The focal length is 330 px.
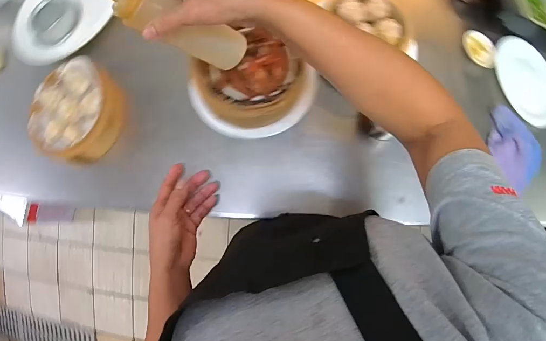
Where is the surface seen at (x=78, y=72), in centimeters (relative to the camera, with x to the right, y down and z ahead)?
(-30.5, -16.0, 44.3)

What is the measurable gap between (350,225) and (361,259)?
0.156 feet

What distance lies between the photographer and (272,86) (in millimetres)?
426

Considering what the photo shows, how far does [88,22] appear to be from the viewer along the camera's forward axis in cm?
52.5

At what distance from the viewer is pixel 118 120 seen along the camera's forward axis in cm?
48.1

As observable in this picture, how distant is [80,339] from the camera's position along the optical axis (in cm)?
124.7

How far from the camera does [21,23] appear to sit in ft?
1.555

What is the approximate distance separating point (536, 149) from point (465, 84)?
191 millimetres

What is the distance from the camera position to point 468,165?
9.19 inches

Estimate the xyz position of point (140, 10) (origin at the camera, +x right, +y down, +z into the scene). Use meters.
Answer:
(-0.119, -0.150, 0.262)

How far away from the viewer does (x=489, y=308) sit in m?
0.153

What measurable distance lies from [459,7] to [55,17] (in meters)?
0.812

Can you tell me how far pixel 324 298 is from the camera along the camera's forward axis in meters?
0.225

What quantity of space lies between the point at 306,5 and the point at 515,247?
9.89 inches

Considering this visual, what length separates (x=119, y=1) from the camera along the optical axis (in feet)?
0.850

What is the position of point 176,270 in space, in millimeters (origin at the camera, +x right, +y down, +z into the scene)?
(-120, 126, 391)
